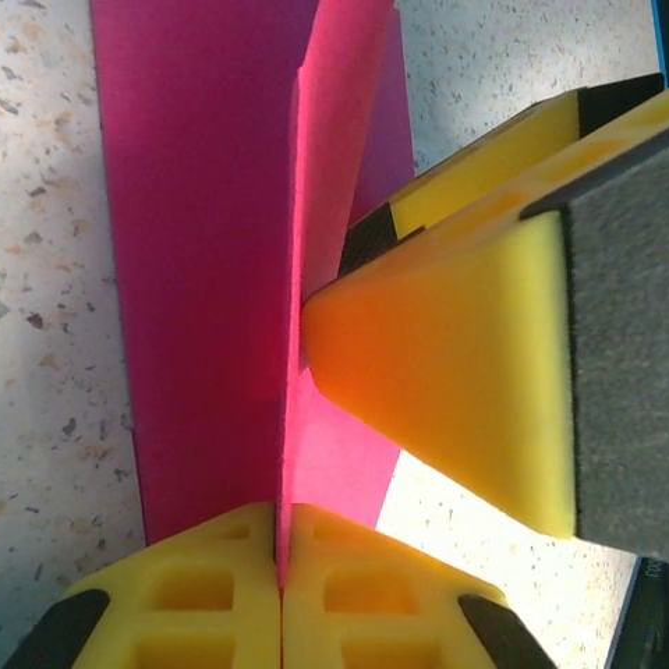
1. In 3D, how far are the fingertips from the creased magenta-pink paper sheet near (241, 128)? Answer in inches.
~2.7 inches
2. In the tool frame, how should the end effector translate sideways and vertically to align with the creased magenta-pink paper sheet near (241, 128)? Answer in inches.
left by 0.3 inches, then up by 2.4 inches
